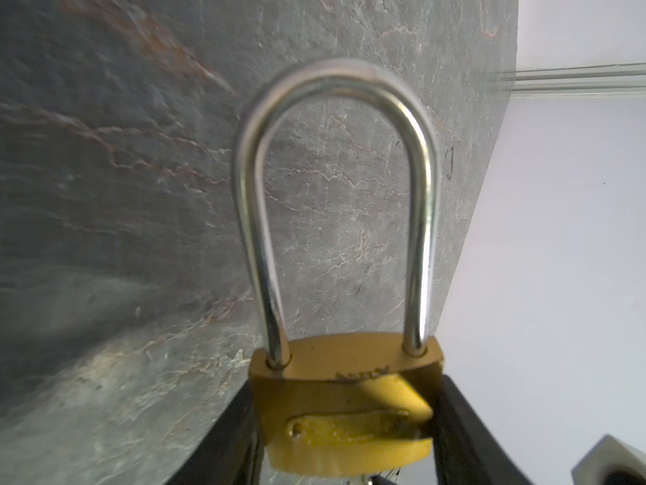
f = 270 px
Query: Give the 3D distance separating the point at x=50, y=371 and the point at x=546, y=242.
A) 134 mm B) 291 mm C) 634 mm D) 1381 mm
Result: C)
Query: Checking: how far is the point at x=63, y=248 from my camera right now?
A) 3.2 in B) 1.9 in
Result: A)
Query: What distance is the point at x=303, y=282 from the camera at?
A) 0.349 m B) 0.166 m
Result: B)
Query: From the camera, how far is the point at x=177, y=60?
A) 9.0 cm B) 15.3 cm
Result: A)
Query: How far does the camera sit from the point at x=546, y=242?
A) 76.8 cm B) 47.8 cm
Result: B)
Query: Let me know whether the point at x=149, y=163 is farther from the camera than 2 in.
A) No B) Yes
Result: B)
